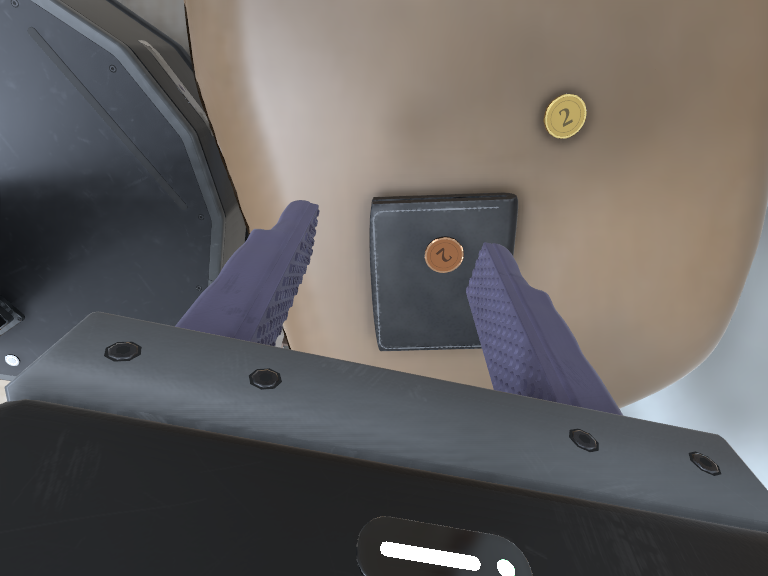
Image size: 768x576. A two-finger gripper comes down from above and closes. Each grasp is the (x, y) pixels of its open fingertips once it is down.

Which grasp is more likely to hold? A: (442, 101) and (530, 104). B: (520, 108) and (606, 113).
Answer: B

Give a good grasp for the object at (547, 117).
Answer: [[543, 153], [583, 74]]

